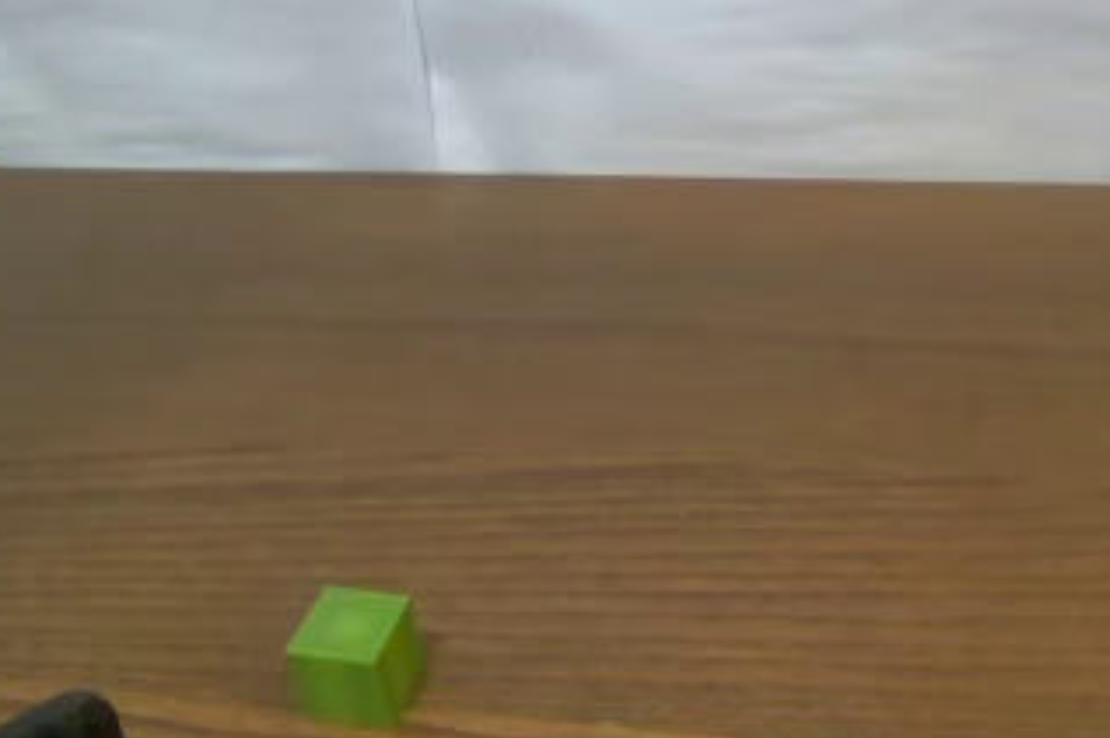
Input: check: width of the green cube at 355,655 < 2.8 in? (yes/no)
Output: Yes.
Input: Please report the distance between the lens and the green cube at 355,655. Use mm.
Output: Approximately 313 mm.
